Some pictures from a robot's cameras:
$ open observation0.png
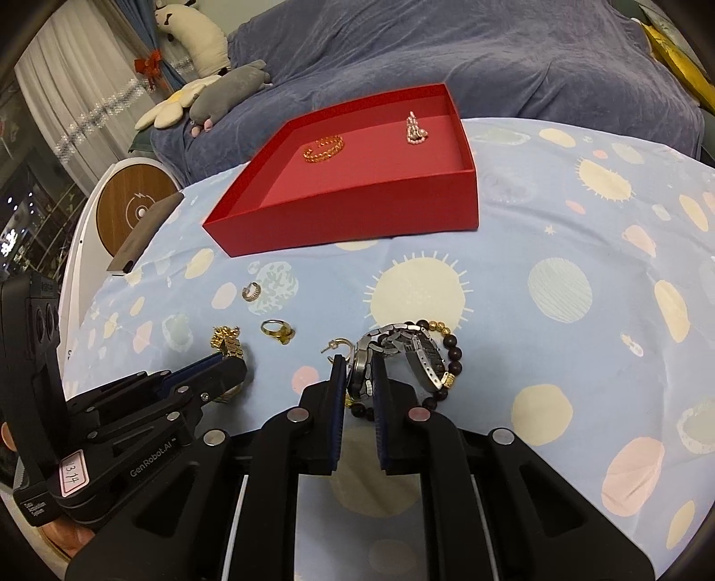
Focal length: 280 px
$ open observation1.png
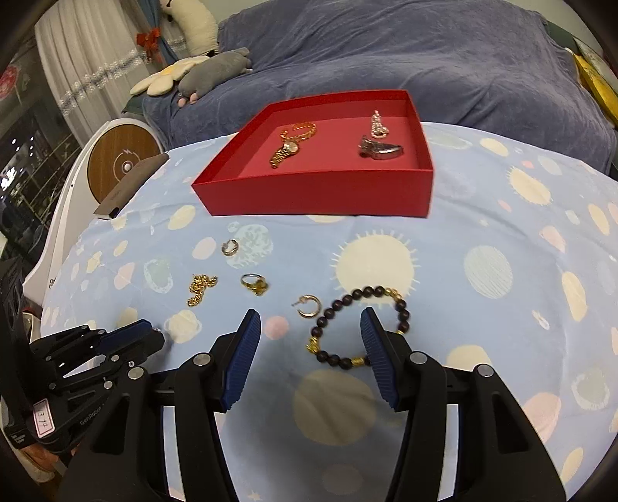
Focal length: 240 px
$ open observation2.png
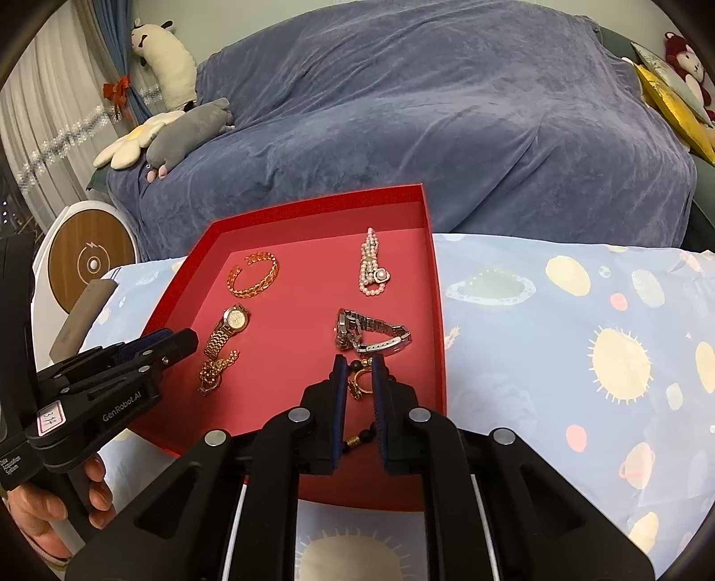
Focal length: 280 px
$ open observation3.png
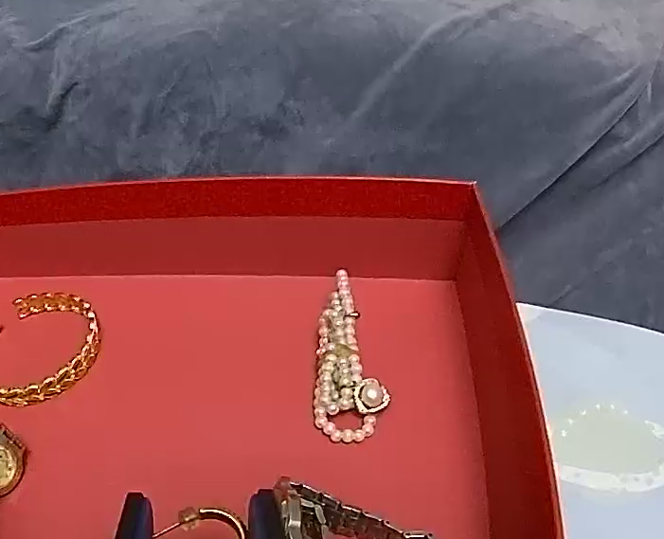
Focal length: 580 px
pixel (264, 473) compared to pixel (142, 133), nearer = pixel (264, 473)
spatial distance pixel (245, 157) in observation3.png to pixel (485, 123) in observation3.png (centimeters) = 26.5
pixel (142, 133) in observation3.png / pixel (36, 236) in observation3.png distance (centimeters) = 43.3
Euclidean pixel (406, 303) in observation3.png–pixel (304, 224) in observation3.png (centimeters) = 5.3
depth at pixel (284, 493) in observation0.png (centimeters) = 4.8
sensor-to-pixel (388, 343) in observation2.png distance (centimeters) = 17.6
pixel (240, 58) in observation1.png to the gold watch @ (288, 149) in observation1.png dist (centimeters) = 115.7
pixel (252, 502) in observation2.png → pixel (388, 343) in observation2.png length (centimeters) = 14.2
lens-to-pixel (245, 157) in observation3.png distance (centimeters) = 63.9
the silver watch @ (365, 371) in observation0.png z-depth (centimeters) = 12.4
